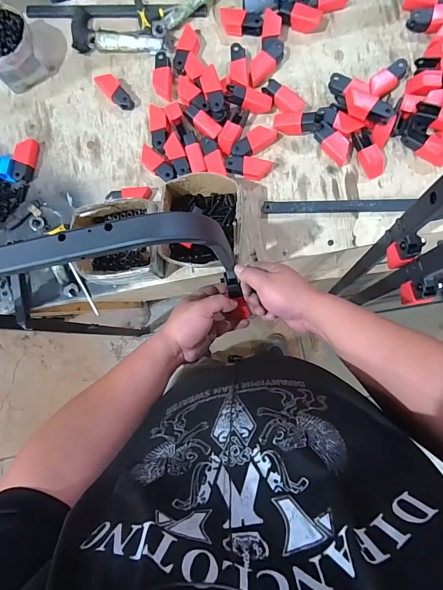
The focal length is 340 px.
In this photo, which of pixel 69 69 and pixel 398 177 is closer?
pixel 398 177

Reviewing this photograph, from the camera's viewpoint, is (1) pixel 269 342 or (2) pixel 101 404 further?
(1) pixel 269 342

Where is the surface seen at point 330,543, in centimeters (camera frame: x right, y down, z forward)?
(6.6, 15.1, 20.8)

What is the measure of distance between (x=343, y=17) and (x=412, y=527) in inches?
33.08

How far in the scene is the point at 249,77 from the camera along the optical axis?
2.184 ft

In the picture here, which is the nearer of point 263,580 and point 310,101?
point 263,580

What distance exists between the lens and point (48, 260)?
13.60 inches

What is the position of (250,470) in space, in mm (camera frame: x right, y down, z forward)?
(22, 137, 267)

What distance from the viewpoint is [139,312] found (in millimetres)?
1469

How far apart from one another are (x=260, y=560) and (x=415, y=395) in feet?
0.718

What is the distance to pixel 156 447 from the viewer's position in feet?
1.033

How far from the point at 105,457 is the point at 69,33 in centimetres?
83.1

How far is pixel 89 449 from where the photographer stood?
0.358 m

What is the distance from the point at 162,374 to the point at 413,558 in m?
0.321

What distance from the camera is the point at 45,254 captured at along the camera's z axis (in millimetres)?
353

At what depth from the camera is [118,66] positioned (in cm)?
71.3

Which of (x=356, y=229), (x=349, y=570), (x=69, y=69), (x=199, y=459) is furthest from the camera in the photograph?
(x=69, y=69)

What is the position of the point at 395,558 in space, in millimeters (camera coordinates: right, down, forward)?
(96, 144, 188)

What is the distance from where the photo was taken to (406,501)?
0.713ft

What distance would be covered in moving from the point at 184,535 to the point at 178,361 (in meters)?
0.266

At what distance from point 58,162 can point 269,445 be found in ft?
2.312

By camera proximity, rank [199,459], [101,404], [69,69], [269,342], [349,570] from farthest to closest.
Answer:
[269,342], [69,69], [101,404], [199,459], [349,570]

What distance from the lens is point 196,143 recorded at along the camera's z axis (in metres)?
0.650
